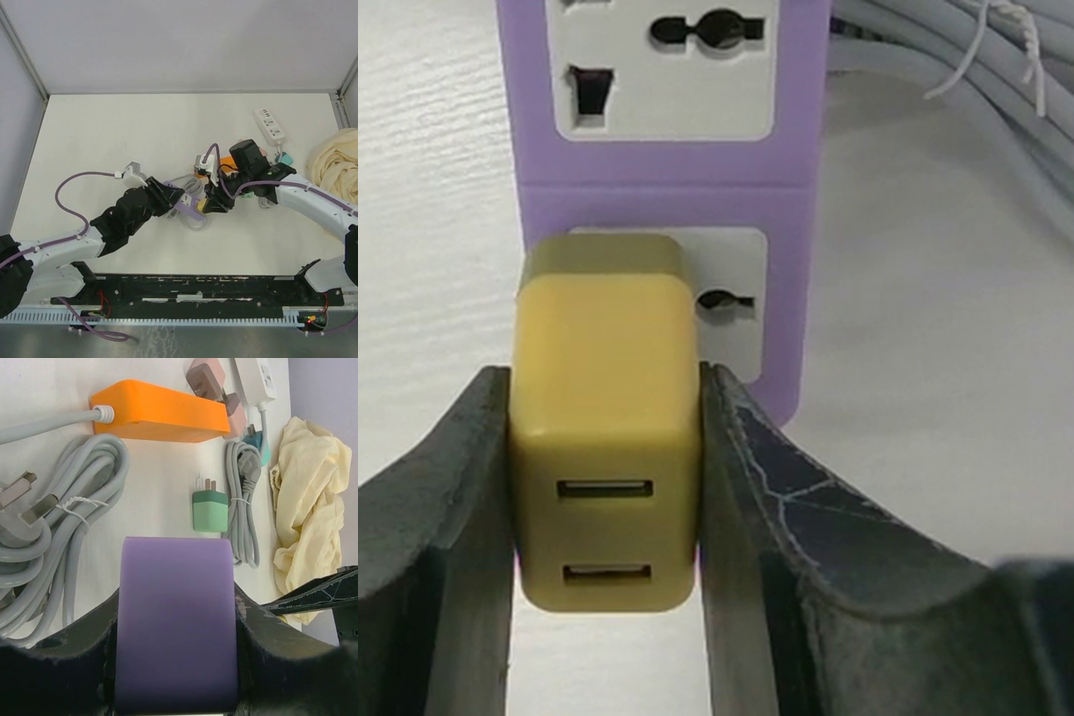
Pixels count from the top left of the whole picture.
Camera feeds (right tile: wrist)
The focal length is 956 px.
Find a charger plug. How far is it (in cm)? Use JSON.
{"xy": [603, 406], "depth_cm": 12.4}
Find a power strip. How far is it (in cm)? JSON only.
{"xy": [654, 29], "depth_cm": 13.3}
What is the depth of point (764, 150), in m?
0.141
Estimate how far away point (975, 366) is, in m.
0.248
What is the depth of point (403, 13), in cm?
28.5
